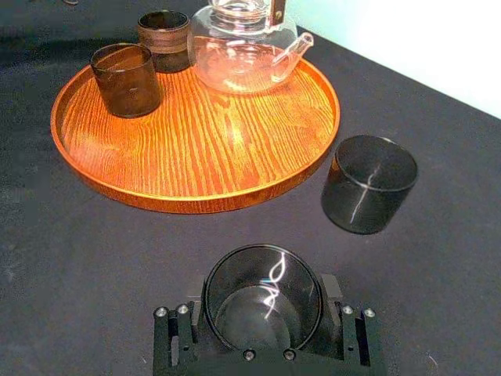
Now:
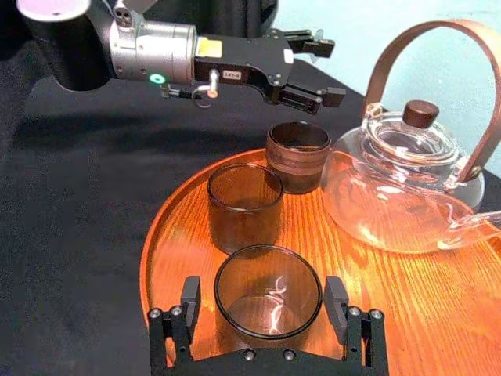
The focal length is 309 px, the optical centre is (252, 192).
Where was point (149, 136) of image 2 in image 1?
[27, 49]
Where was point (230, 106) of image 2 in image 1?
[104, 15]
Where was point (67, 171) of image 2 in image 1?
out of view
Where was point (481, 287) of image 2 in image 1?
[304, 103]
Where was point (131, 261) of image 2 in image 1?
[45, 136]
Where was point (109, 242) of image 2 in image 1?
[20, 128]
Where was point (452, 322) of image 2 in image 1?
[284, 124]
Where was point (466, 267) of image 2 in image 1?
[297, 95]
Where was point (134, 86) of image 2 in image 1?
out of view
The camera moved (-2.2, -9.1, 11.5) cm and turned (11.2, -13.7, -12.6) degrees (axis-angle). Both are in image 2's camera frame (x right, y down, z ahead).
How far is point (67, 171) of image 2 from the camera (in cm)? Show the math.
In image 1: out of view, so can't triangulate
Depth ≈ 37.6 cm
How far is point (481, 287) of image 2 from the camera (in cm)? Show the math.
In image 1: (304, 103)
Lens distortion: small
Corrected for the turn = (304, 103) rotated by (-11.2, 13.7, 12.6) degrees = (394, 183)
Disparity in y = 183 - 287 = -104 px
Pixels from centre = 183 - 192 = -9 px
Depth = (focal length × move down - pixels from centre × move ahead) / disparity = (309 × (-9.1) - (-9) × 11.5) / (-104) = (-2811.9 - (-103.5)) / (-104) = -2708.4 / (-104) = 26.0 cm
